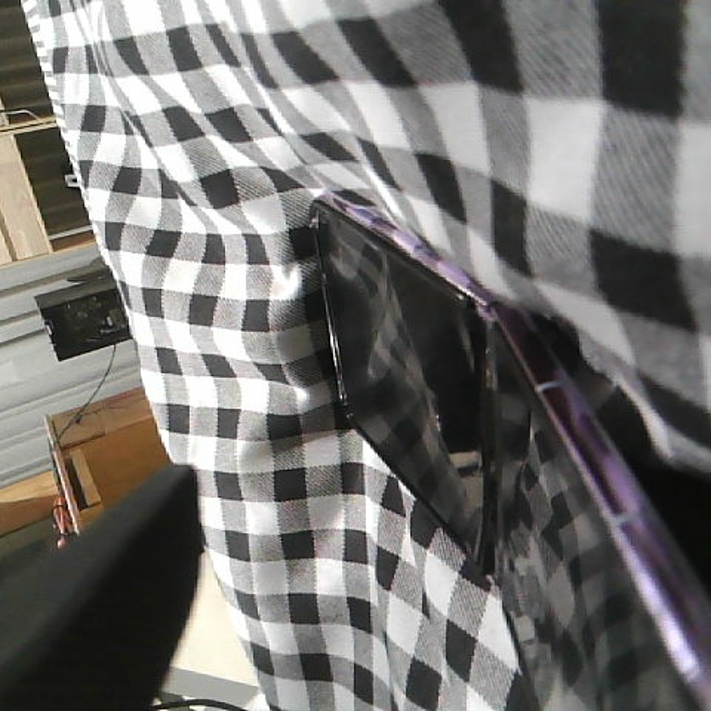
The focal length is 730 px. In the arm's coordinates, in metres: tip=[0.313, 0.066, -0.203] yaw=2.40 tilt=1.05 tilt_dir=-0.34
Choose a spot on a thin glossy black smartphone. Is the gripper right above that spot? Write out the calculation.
Thin glossy black smartphone: pixel (402, 385)
Spot straight below the gripper: (508, 466)
Gap right in the image ~ -0.043 m
Gap up in the image ~ -0.021 m (measured parallel to the ground, though from here the point appears above the landing spot)
Image right, in the arm's axes = (cos(yaw), sin(yaw)) = (cos(2.40), sin(2.40)) = (-0.737, 0.675)
Image up, in the arm's axes = (-sin(yaw), cos(yaw)) = (-0.675, -0.737)
Move = gap right * image right + gap up * image up = -0.043 * (-0.737, 0.675) + (-0.021) * (-0.675, -0.737) = (0.046, -0.014) m
Target = tip + move = (0.313, 0.066) + (0.046, -0.014) = (0.359, 0.052) m
Length of the move = sqrt(0.046**2 + (-0.014)**2) = 0.048 m
Lined up (within 0.02 m)? 0.048 >= 0.02, so no
